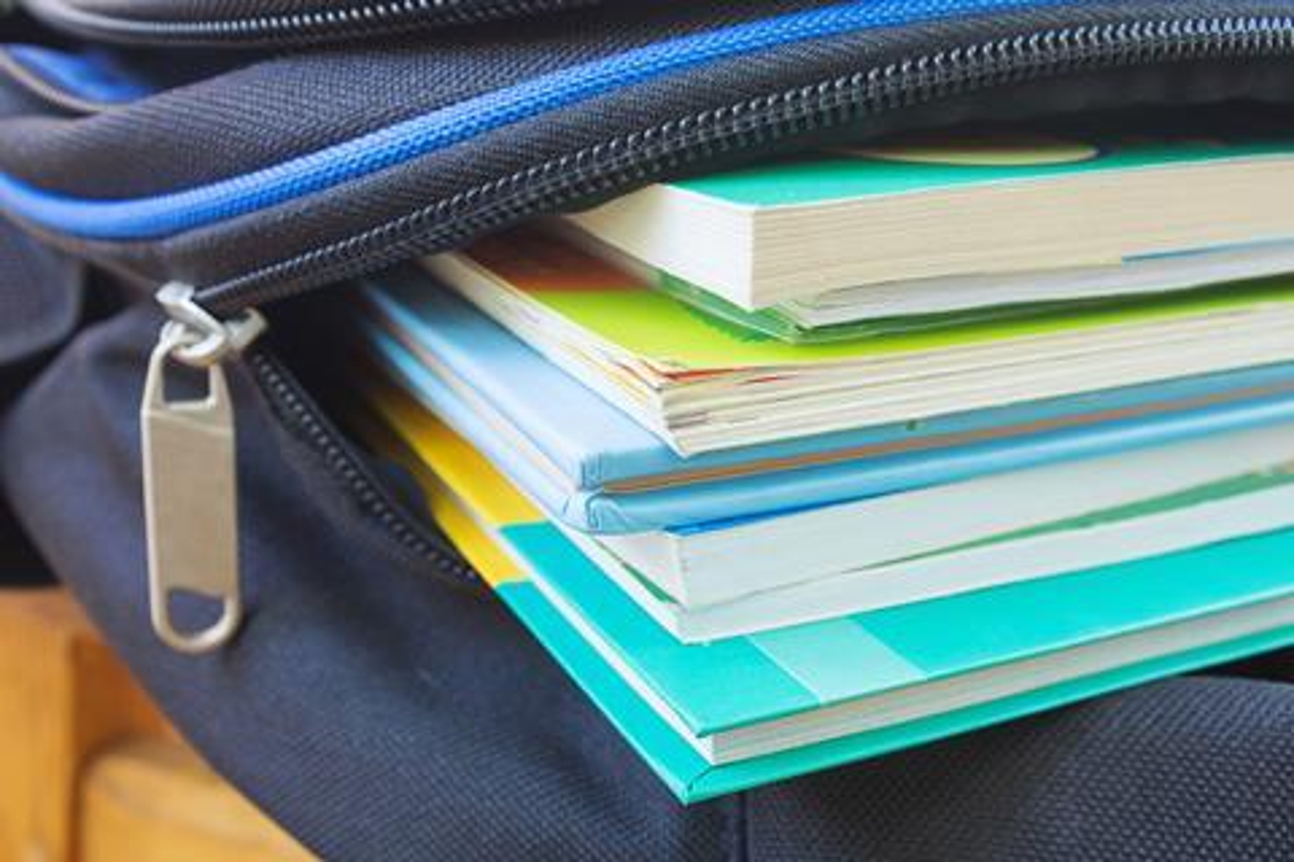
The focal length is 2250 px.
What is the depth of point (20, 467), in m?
0.347
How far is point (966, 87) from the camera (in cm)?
24.6
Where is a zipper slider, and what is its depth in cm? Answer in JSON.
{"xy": [192, 470], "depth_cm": 29.7}
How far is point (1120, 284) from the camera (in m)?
0.263
